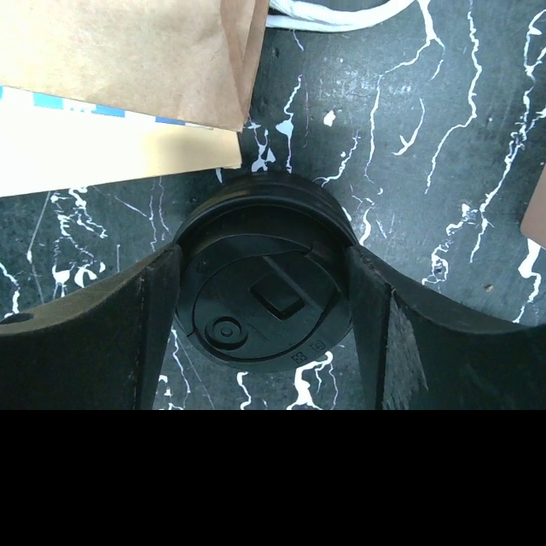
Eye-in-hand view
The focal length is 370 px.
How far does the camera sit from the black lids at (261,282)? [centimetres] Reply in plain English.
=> The black lids at (261,282) sits 14.4 centimetres from the camera.
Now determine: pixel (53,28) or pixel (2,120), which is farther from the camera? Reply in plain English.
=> Of pixel (53,28) and pixel (2,120), the one with the larger depth is pixel (2,120).
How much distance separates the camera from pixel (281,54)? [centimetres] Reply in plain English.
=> Seen from the camera, pixel (281,54) lies at a depth of 16.5 centimetres.
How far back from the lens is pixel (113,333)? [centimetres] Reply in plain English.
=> The distance between the lens and pixel (113,333) is 8.6 centimetres.
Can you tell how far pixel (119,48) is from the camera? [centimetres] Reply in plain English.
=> Looking through the camera, pixel (119,48) is about 11.2 centimetres away.
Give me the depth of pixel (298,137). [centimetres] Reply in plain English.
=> Along the camera's viewing axis, pixel (298,137) is 17.6 centimetres out.
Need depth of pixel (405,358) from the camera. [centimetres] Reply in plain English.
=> The estimated depth of pixel (405,358) from the camera is 7.9 centimetres.
